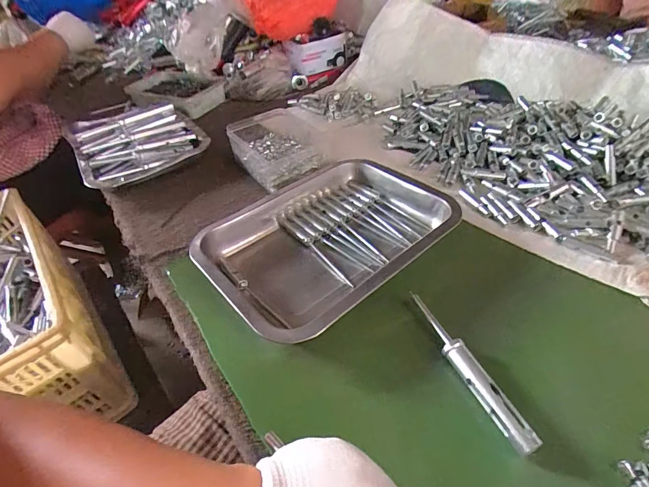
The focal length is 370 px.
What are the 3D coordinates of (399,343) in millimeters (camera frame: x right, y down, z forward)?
(66, 88, 322)

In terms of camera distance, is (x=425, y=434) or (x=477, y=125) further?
(x=477, y=125)

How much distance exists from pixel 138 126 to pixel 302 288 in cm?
40.3

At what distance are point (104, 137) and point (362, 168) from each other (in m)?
0.395

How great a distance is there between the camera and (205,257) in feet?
1.200

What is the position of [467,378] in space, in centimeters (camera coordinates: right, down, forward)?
(11.0, 10.4, 28.3)

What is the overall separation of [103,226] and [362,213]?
921 millimetres

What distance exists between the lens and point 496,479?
0.794ft

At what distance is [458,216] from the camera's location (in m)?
0.382

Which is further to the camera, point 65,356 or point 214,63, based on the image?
point 214,63

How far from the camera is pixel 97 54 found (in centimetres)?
97.2

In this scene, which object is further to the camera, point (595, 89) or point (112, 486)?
point (595, 89)

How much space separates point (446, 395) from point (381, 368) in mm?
54

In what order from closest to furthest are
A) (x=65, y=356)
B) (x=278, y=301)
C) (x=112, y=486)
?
(x=112, y=486)
(x=278, y=301)
(x=65, y=356)

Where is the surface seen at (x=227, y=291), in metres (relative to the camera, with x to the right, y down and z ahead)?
(-0.086, 0.042, 0.327)

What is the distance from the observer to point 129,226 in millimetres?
472

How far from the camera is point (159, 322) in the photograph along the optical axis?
101.3 cm

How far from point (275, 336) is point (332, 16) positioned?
2.513 ft

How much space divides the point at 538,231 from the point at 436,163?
164 millimetres

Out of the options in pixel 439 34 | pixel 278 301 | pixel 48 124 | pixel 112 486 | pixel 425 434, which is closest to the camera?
pixel 112 486

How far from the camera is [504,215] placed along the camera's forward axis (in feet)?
1.374

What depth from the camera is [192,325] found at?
1.160ft

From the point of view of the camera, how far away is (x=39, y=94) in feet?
2.861
